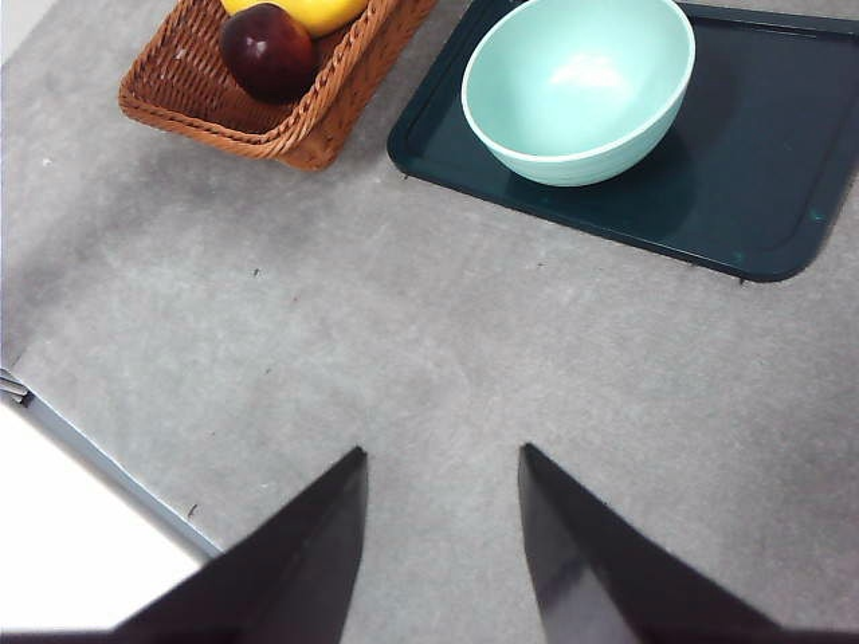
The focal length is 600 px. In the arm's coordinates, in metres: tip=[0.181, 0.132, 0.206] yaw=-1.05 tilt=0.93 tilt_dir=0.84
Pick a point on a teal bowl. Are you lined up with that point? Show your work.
Teal bowl: at (580, 83)
Going straight down, the gripper lands at: (595, 566)
Error right in the image ≈ 0.026 m (measured in the arm's xy plane; from this camera angle, the point appears left of the landing spot)
Error up in the image ≈ 0.271 m
Image right, in the arm's axes = (cos(yaw), sin(yaw)) = (cos(-1.05), sin(-1.05)) = (0.498, -0.867)
Image up, in the arm's axes = (-sin(yaw), cos(yaw)) = (0.867, 0.498)
Move = error right × image right + error up × image up = 0.026 × (0.498, -0.867) + 0.271 × (0.867, 0.498) = (0.248, 0.112) m
Target = tip + move = (0.181, 0.132) + (0.248, 0.112) = (0.429, 0.244) m
Distance to move = √(0.248² + 0.112²) = 0.272 m
Lined up (within 0.02 m)? 0.272 ≥ 0.02, so no
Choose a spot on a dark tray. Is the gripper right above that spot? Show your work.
Dark tray: at (765, 201)
Going straight down, the gripper lands at: (595, 566)
Error right in the image ≈ 0.107 m
Error up in the image ≈ 0.170 m
Image right, in the arm's axes = (cos(yaw), sin(yaw)) = (cos(-1.05), sin(-1.05)) = (0.498, -0.867)
Image up, in the arm's axes = (-sin(yaw), cos(yaw)) = (0.867, 0.498)
Move = error right × image right + error up × image up = 0.107 × (0.498, -0.867) + 0.170 × (0.867, 0.498) = (0.201, -0.008) m
Target = tip + move = (0.181, 0.132) + (0.201, -0.008) = (0.382, 0.124) m
Distance to move = √(0.201² + (-0.008)²) = 0.201 m
Lined up (within 0.02 m)? 0.201 ≥ 0.02, so no
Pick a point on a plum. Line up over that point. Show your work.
Plum: at (270, 50)
Going straight down, the gripper lands at: (595, 566)
Error right in the image ≈ -0.170 m
Error up in the image ≈ 0.325 m
Image right, in the arm's axes = (cos(yaw), sin(yaw)) = (cos(-1.05), sin(-1.05)) = (0.498, -0.867)
Image up, in the arm's axes = (-sin(yaw), cos(yaw)) = (0.867, 0.498)
Move = error right × image right + error up × image up = -0.170 × (0.498, -0.867) + 0.325 × (0.867, 0.498) = (0.197, 0.309) m
Target = tip + move = (0.181, 0.132) + (0.197, 0.309) = (0.378, 0.441) m
Distance to move = √(0.197² + 0.309²) = 0.366 m
Lined up to begin with (within 0.02 m)? 0.366 ≥ 0.02, so no
